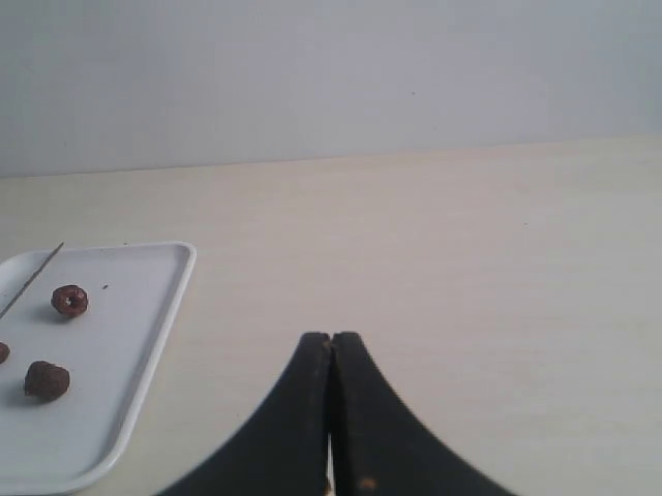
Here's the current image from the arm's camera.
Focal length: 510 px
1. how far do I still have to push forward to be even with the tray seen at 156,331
25.9 cm
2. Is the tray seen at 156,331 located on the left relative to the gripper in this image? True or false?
true
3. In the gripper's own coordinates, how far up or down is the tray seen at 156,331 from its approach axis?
down 15.2 cm
